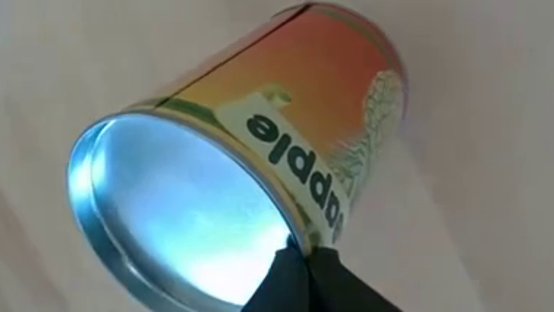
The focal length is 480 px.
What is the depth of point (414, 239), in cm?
23.4
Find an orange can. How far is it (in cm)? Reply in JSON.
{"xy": [217, 172], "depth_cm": 11.6}
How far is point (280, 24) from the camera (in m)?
0.141
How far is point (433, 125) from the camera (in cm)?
21.7
